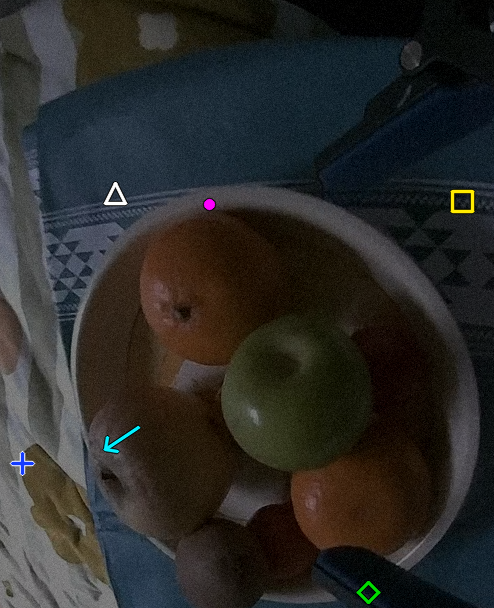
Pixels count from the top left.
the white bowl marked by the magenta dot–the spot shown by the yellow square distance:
4.0 inches
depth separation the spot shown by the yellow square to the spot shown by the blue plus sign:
18.2 inches
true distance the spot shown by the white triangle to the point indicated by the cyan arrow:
5.3 inches
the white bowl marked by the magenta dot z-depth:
6.6 inches
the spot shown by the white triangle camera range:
8.8 inches
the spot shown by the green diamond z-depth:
3.0 inches
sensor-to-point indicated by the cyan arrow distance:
6.7 inches
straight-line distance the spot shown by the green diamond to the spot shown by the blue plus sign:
27.9 inches
